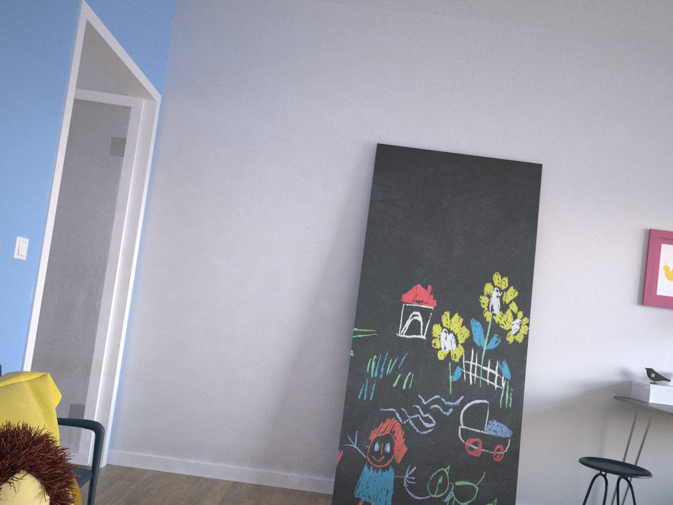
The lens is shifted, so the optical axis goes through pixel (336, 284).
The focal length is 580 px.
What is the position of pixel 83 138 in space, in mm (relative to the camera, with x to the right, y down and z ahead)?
(-1426, -822, 3276)

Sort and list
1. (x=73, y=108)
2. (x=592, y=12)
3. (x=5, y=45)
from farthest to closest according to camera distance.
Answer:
(x=73, y=108) > (x=592, y=12) > (x=5, y=45)

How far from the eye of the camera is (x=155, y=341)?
3.34 m

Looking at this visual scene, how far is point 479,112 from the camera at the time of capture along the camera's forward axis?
11.1 ft

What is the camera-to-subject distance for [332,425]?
3.30 m

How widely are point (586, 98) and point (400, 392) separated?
6.64 ft

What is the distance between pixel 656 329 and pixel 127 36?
3.23 metres

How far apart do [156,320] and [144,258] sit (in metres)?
0.37

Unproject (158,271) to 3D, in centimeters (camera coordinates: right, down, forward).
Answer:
(-103, -8, 336)

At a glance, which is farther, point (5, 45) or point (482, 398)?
point (482, 398)

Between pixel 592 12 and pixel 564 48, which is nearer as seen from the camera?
pixel 592 12

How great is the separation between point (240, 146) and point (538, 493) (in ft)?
8.55

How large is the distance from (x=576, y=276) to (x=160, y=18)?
276 cm

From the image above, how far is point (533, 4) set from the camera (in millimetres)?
3045

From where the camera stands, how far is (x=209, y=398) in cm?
331

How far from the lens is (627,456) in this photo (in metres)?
3.28

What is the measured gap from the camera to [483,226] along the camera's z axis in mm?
3285

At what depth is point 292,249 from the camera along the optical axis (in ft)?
11.0

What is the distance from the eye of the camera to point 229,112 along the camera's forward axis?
3.41 m

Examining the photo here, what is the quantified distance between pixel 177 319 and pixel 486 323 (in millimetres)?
1743

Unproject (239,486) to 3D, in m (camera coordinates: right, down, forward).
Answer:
(-0.53, 1.11, 3.19)

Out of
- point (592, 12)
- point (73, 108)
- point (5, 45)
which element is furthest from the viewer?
point (73, 108)
